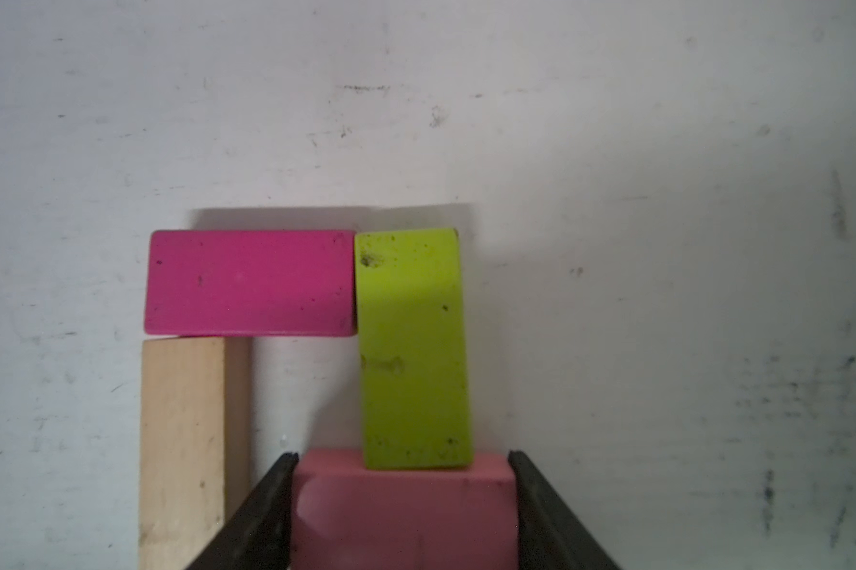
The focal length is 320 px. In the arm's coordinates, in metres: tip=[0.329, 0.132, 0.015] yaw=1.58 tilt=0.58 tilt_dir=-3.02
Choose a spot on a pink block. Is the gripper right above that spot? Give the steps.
Pink block: pixel (403, 510)
Going straight down, the gripper lands at: (404, 469)
Error right in the image ≈ 0.000 m
Error up in the image ≈ -0.004 m
Image right, in the arm's axes = (cos(yaw), sin(yaw)) = (cos(1.58), sin(1.58)) = (-0.009, 1.000)
Image up, in the arm's axes = (-sin(yaw), cos(yaw)) = (-1.000, -0.009)
Move = error right * image right + error up * image up = 0.000 * (-0.009, 1.000) + (-0.004) * (-1.000, -0.009) = (0.004, 0.000) m
Goal = tip + move = (0.329, 0.132) + (0.004, 0.000) = (0.333, 0.132) m
Distance to move = sqrt(0.004^2 + 0.000^2) = 0.004 m
Lined up (within 0.02 m)? 0.004 < 0.02, so yes
